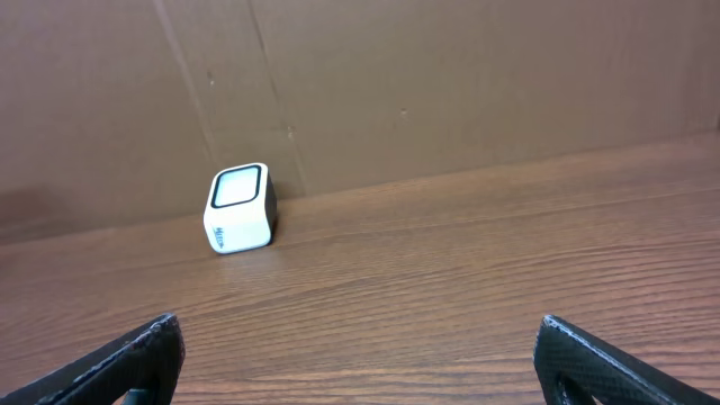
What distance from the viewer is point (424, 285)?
37.9cm

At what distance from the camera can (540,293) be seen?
33.6cm

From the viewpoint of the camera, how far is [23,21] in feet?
1.855

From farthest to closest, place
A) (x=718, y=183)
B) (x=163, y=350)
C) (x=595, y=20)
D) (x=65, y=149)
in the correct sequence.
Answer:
1. (x=65, y=149)
2. (x=595, y=20)
3. (x=718, y=183)
4. (x=163, y=350)

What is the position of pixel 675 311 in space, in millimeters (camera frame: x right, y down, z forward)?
(255, 88, 288)

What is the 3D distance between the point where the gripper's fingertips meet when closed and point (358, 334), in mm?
258

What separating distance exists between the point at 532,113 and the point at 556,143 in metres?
0.067

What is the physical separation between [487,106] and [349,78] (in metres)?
0.219

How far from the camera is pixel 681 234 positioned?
1.199 ft

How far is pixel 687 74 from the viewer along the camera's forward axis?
52.3 centimetres

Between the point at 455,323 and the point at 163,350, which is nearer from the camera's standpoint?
the point at 163,350

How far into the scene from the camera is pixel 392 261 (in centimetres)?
42.7

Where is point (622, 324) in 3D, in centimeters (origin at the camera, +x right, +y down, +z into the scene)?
(21.2, 9.9, 28.8)

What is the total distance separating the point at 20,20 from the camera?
0.565 metres

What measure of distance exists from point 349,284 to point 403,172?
0.275 meters

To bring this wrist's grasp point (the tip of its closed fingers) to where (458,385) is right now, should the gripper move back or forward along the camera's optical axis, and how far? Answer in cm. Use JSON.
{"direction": "forward", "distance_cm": 17.7}

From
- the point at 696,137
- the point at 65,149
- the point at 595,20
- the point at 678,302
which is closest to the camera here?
the point at 678,302

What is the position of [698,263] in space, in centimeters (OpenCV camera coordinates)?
(30.9, 5.7, 32.7)

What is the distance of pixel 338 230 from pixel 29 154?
61.5 centimetres

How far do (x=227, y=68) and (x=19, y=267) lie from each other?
20.18 inches

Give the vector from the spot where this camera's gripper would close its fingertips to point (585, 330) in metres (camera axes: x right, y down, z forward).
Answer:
(0.184, 0.069, 0.196)

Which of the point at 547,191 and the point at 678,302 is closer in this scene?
the point at 678,302

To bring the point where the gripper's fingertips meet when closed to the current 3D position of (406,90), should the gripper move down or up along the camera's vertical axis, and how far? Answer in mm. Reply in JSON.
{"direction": "up", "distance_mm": 206}

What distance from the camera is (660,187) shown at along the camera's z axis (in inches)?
17.57

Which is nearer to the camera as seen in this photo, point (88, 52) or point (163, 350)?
point (163, 350)

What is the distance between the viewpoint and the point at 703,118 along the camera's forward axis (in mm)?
548

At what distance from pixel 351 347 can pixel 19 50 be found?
0.707 metres
